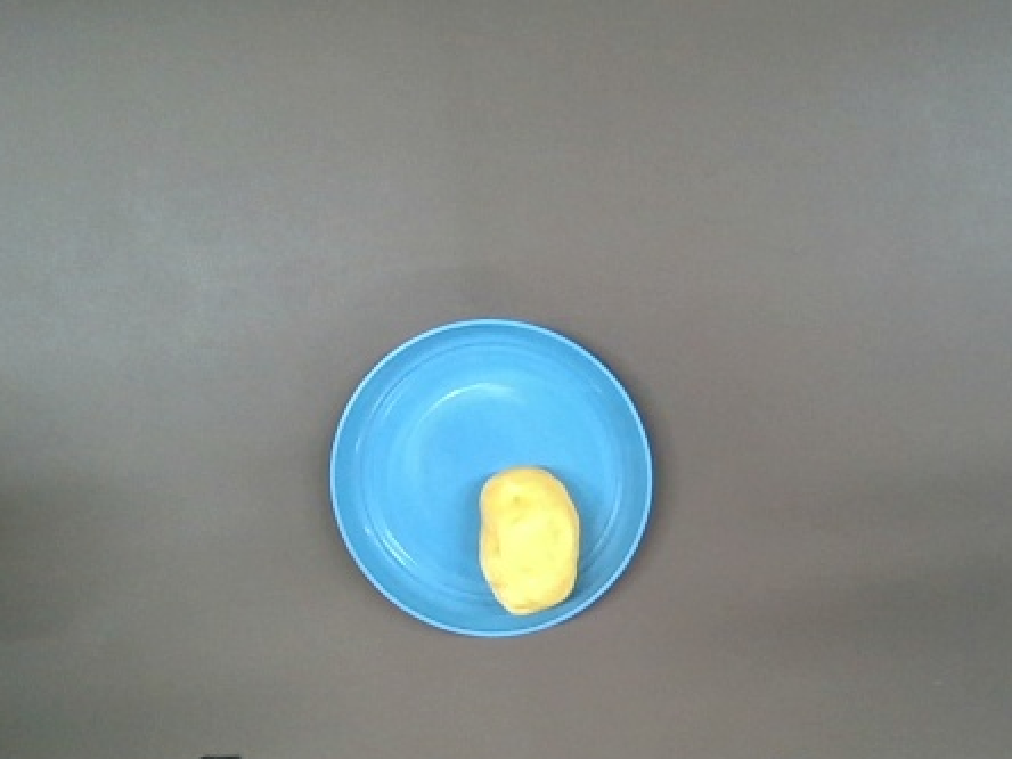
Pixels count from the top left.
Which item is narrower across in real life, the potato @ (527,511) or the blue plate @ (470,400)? The potato
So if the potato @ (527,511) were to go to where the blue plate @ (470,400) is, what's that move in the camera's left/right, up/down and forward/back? 3.7 cm left / 6.9 cm up / 3.1 cm forward
